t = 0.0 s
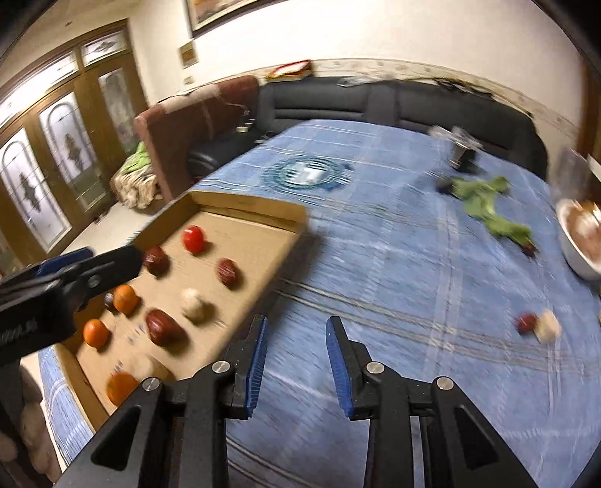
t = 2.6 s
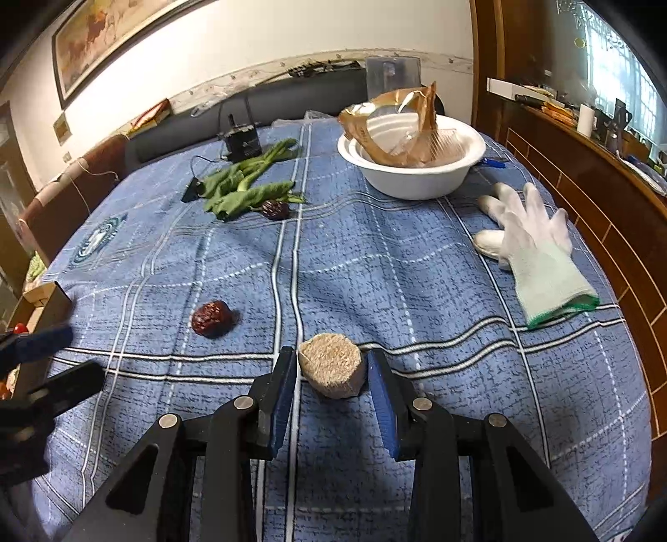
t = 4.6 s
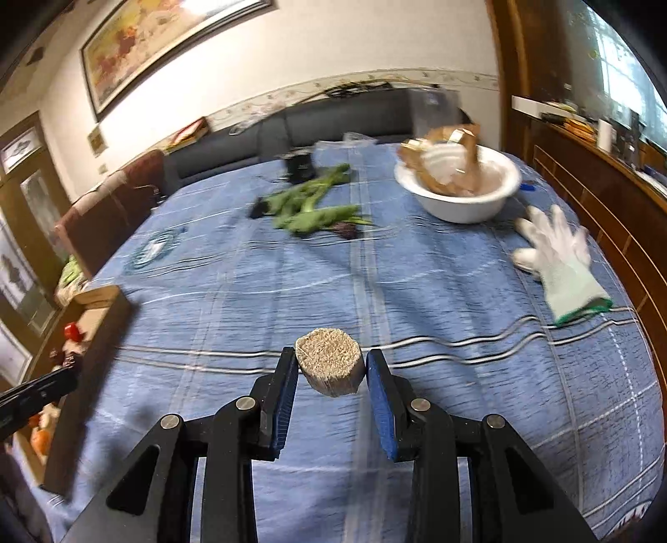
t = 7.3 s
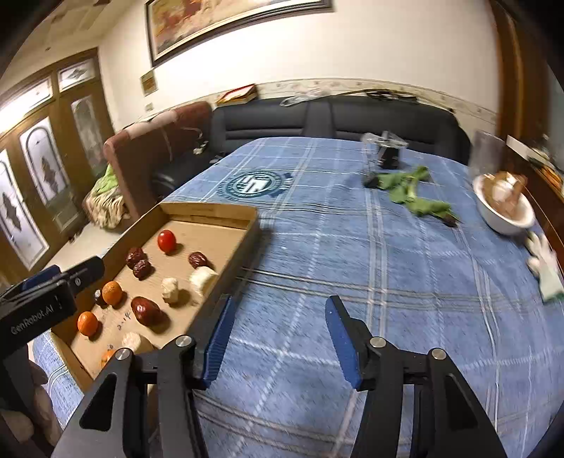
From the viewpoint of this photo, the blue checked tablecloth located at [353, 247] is 26.0 cm away.
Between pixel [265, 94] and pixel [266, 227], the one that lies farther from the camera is pixel [265, 94].
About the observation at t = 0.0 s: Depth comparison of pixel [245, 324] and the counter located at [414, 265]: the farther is the counter located at [414, 265].
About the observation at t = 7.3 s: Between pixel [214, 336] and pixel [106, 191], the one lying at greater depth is pixel [106, 191].
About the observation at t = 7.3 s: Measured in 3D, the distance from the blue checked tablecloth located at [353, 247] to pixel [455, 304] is 15.0 cm.
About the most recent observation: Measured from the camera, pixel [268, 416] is 13.2 cm away.
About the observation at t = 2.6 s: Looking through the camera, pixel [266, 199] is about 25.0 cm away.
